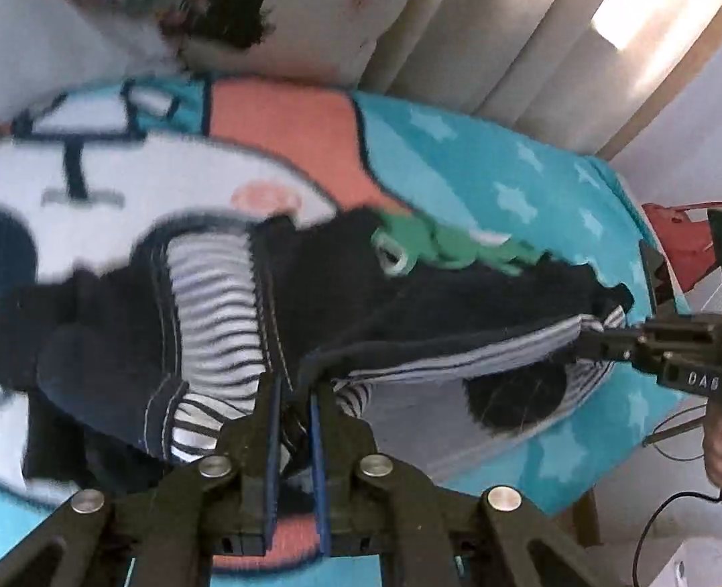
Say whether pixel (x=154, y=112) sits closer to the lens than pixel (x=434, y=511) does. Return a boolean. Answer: False
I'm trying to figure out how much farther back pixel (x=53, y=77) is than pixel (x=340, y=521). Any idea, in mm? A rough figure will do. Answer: 138 millimeters behind.
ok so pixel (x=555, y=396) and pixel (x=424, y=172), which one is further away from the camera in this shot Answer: Pixel (x=424, y=172).
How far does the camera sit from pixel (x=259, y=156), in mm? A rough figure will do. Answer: Around 285 millimeters.
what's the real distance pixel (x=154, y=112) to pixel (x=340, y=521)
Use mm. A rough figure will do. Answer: It's about 305 millimeters.
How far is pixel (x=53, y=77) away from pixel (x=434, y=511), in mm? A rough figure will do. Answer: They're about 334 millimeters apart.
